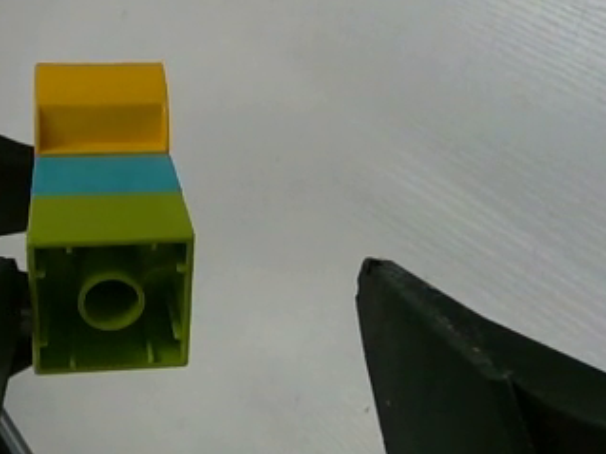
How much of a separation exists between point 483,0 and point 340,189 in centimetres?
11.2

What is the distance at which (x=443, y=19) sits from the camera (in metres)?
0.365

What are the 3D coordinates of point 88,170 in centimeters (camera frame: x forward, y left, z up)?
(16.1, 4.8, 1.3)

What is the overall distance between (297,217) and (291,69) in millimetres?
83

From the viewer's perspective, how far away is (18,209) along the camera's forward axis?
0.207 metres

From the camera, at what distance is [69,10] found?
535mm

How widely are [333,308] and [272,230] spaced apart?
0.055 m

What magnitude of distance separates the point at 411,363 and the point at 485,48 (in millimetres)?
266

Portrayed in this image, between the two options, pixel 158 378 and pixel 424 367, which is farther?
pixel 158 378

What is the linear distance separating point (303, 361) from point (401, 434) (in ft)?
0.886

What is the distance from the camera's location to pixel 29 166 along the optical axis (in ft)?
0.620

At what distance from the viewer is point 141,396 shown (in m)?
0.451

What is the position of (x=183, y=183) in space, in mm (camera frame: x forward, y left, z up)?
(449, 73, 26)

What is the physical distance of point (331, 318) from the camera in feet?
1.258

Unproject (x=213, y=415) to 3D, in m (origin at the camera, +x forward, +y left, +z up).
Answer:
(0.419, 0.050, -0.103)

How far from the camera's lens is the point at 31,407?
51.1 centimetres

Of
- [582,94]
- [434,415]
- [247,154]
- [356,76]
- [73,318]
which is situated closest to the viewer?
[434,415]

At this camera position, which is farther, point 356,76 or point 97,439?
point 97,439

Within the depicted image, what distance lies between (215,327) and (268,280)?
0.148 ft

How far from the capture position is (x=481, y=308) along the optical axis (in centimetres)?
34.2

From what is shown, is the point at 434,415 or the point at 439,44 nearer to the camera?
the point at 434,415

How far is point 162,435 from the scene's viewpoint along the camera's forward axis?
17.26 inches

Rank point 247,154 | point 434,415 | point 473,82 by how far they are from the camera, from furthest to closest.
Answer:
1. point 247,154
2. point 473,82
3. point 434,415
